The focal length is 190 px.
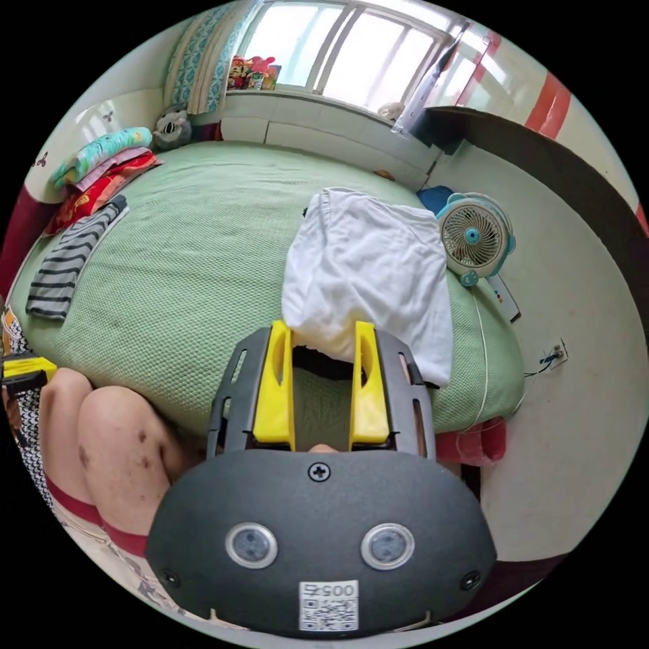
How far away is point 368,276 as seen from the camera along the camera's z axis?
0.686ft

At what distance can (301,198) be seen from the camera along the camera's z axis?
0.494 metres

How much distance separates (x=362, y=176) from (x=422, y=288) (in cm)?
105.3

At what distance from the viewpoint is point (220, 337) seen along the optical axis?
0.241 metres

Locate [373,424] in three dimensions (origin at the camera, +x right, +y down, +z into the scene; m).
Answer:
(0.017, 0.035, 0.063)

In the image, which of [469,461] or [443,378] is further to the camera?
[469,461]

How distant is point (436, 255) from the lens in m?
0.294

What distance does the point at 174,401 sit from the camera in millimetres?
196

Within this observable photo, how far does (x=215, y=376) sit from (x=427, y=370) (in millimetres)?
277

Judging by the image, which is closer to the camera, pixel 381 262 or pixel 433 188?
pixel 381 262

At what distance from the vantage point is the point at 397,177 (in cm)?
113.9

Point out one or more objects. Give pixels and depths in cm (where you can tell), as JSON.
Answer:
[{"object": "bed", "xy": [196, 257], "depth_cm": 29.3}, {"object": "soft toy", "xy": [170, 128]}, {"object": "white t-shirt", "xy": [368, 270], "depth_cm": 21.5}, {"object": "wall socket", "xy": [556, 351]}, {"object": "small fan", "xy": [475, 238], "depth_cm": 42.8}, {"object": "window", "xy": [338, 47]}]

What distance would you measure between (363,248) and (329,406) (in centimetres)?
21.4

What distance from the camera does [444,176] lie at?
966 mm

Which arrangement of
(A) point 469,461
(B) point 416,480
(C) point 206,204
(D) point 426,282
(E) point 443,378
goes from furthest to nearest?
(A) point 469,461, (C) point 206,204, (D) point 426,282, (E) point 443,378, (B) point 416,480

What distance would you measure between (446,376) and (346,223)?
26.2 cm

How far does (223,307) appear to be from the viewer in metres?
0.265

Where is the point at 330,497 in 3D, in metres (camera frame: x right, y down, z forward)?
(0.001, 0.045, 0.038)
